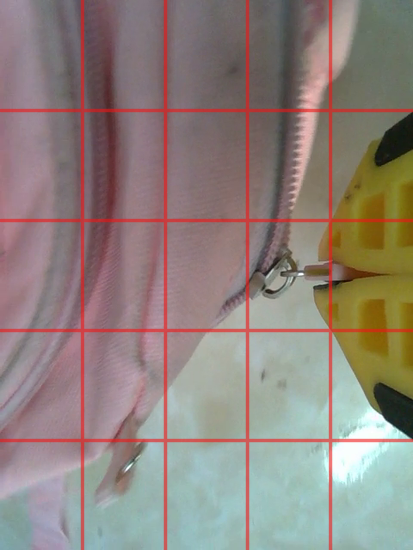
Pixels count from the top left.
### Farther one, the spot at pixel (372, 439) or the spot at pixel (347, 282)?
the spot at pixel (372, 439)

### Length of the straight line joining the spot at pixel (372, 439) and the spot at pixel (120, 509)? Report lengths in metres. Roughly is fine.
0.14 metres

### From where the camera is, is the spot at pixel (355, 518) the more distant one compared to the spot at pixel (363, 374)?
yep

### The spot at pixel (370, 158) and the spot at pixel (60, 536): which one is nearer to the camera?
the spot at pixel (370, 158)

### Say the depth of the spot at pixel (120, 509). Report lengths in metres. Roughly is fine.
0.18 metres

